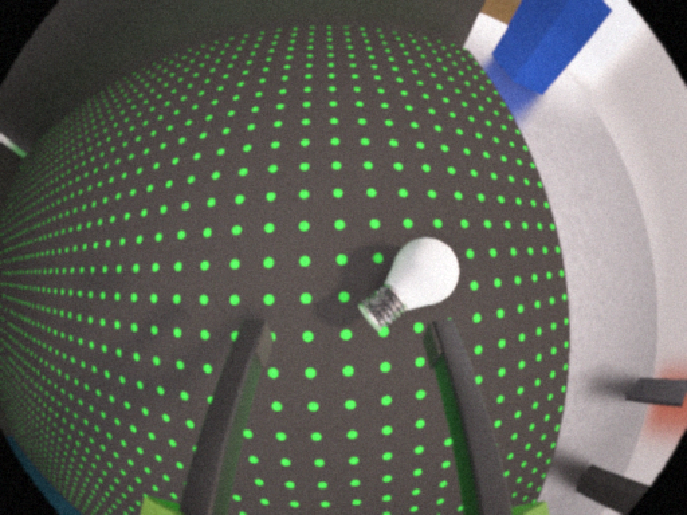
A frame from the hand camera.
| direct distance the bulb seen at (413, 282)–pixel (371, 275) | 5 cm |
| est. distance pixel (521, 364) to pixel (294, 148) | 33 cm |
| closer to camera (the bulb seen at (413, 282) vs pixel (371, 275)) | the bulb seen at (413, 282) |
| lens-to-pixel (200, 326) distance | 18 cm |
